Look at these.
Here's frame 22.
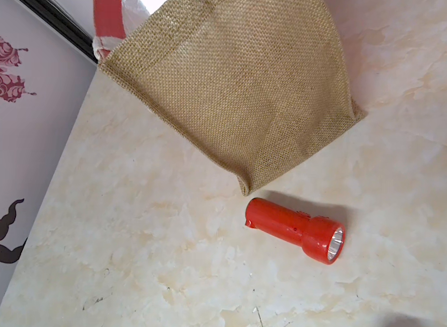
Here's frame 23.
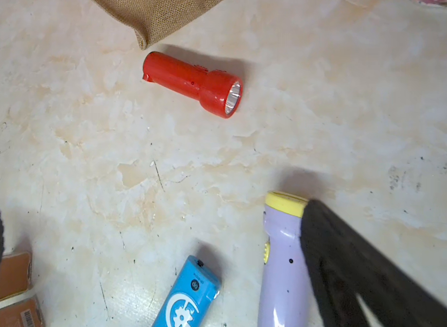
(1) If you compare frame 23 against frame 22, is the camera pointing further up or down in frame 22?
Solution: up
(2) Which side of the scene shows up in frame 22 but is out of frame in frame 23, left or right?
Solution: left
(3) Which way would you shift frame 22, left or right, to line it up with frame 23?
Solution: left
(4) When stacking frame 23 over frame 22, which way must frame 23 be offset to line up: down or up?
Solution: down
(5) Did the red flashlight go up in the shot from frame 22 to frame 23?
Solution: yes
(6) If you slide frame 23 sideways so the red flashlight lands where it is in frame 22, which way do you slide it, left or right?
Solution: right
